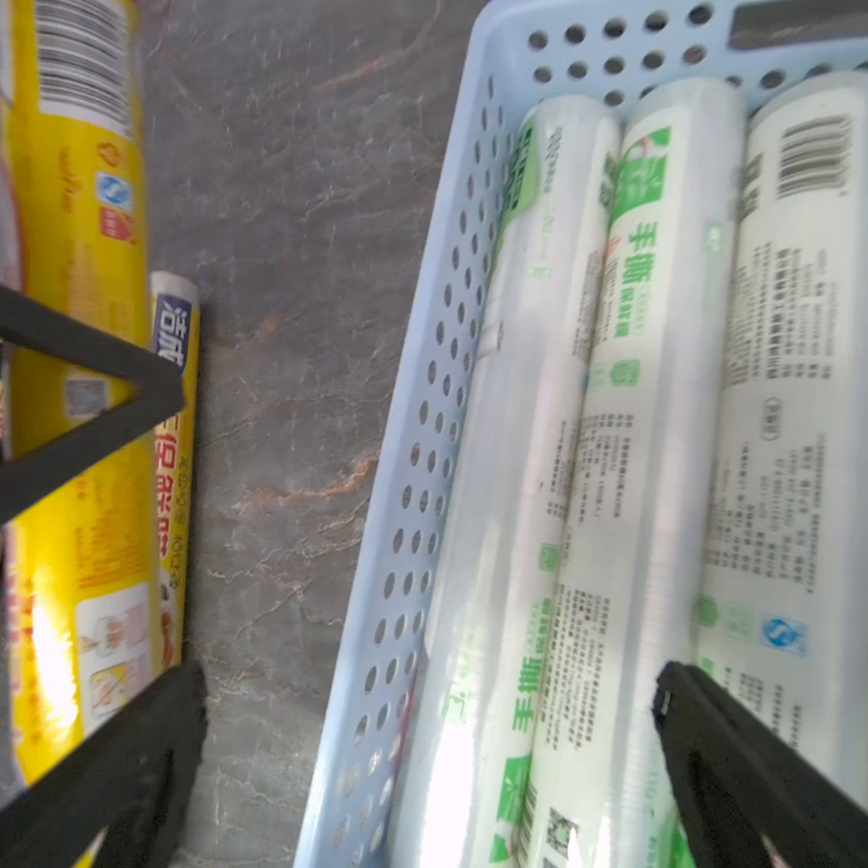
Using the gripper's own axes, the move from the fingertips to the light-blue basket at (x=405, y=451) is 0.8 cm to the left, 0.4 cm up and 8.6 cm forward.
